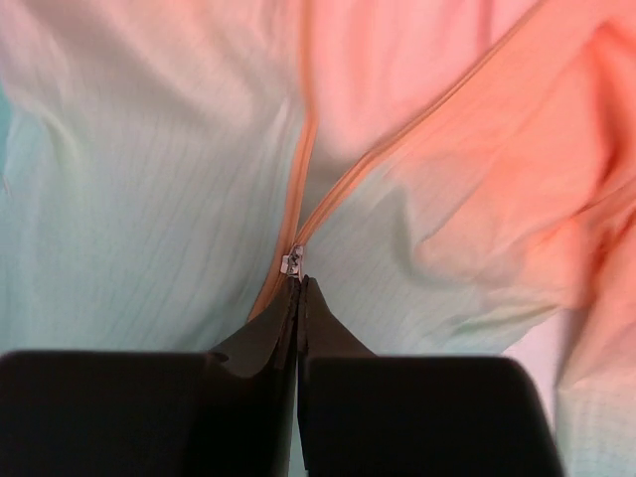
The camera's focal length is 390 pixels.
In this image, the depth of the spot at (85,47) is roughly 218 mm.
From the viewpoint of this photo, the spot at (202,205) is 248 mm away.
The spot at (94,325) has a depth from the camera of 250 mm.
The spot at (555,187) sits 259 mm from the camera.
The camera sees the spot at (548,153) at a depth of 256 mm.
